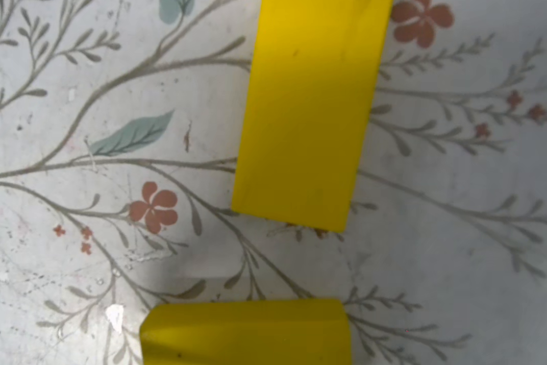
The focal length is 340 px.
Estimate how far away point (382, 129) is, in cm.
9.7
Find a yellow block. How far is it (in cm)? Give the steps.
Position in the image: (249, 361)
Endpoints: (143, 361), (351, 361)
Size in the image = 351 − 143 = 208 px
True size ≈ 6.0 cm
Distance = focal length × true size ÷ size in the image = 340 × 6.0 ÷ 208 = 9.8 cm
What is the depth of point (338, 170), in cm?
8.6
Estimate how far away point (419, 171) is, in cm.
9.7
